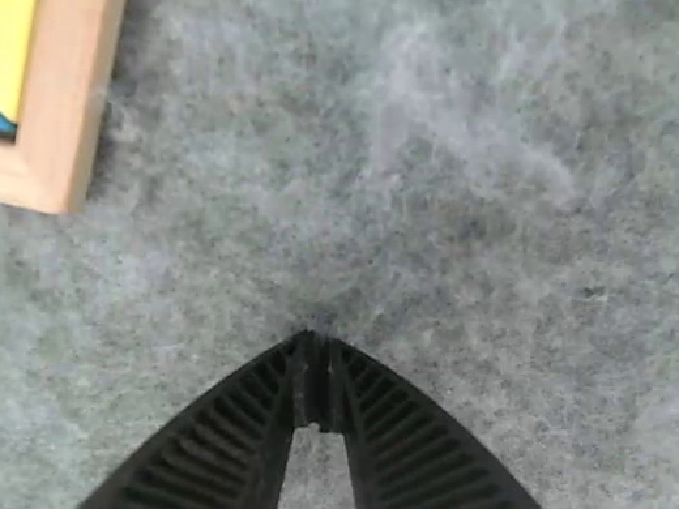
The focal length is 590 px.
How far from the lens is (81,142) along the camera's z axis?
3.92 inches

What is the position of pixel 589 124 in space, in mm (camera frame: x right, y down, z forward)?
(47, -24, 109)

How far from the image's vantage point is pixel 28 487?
0.406 feet

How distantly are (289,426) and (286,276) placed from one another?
2.8 cm

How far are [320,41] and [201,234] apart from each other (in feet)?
0.136

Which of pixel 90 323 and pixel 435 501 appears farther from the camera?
pixel 90 323

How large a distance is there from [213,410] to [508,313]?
6.0 centimetres

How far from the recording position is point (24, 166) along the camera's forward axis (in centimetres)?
9.9

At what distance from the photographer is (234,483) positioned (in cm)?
8.7

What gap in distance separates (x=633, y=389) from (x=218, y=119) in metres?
0.101

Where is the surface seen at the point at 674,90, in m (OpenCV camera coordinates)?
(0.063, -0.031, 0.108)

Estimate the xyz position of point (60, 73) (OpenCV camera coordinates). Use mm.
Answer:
(-44, -29, 96)

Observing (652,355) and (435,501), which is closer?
(435,501)

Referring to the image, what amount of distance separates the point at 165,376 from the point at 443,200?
2.56 inches

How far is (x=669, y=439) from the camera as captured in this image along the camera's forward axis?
0.414ft

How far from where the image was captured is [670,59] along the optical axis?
0.107 meters

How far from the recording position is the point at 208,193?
4.34 inches

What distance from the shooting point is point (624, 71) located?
107 millimetres

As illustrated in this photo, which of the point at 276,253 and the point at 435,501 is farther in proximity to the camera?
the point at 276,253

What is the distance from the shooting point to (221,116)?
0.351 ft

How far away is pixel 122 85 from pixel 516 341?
89 millimetres
